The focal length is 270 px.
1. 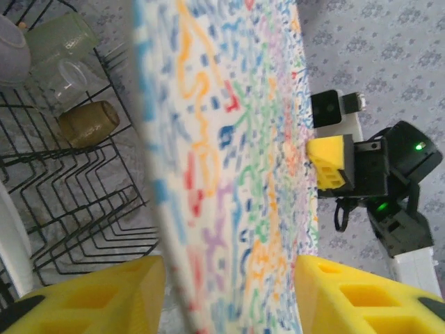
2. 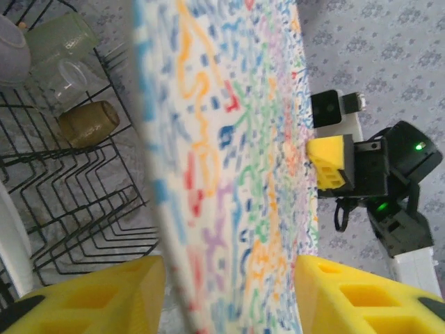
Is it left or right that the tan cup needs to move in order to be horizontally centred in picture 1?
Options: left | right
right

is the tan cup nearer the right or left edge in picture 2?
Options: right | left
left

